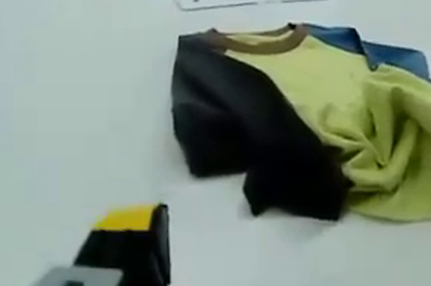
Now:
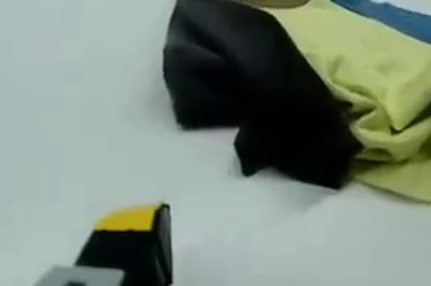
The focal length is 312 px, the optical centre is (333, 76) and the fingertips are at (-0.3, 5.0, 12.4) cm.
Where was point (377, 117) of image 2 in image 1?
[364, 156]
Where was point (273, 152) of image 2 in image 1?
[277, 193]
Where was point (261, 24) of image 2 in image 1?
[254, 78]
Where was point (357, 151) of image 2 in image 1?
[350, 187]
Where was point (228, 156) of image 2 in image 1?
[238, 200]
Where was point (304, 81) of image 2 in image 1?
[297, 131]
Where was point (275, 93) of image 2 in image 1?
[273, 142]
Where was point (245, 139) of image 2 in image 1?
[251, 183]
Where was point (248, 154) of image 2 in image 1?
[255, 196]
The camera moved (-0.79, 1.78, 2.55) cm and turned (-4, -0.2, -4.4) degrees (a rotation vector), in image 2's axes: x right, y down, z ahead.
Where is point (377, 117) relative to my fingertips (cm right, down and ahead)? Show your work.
In image 1: (364, 156)
Lens distortion: too large to triangulate
Depth ~ 20.3 cm
Right of the camera = (x - centre x) * depth / focal length = (377 - 333) * 20.3 / 312 = 2.9 cm
Down from the camera = (y - centre y) * depth / focal length = (117 - 76) * 20.3 / 312 = 2.7 cm
From the fingertips = (right, down, depth) - fingertips = (2.9, 2.7, 20.3) - (-0.3, 5.0, 12.4) = (3.2, -2.3, 7.9) cm
Is that point where the fingertips would close? no
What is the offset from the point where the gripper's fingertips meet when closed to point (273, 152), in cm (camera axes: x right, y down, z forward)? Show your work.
In image 1: (277, 193)
Lens distortion: too large to triangulate
Depth ~ 18.4 cm
Right of the camera ~ -3.6 cm
Down from the camera ~ 4.7 cm
From the fingertips = (right, down, depth) - fingertips = (-3.6, 4.7, 18.4) - (-0.3, 5.0, 12.4) = (-3.3, -0.3, 6.0) cm
Is that point where the fingertips would close? no
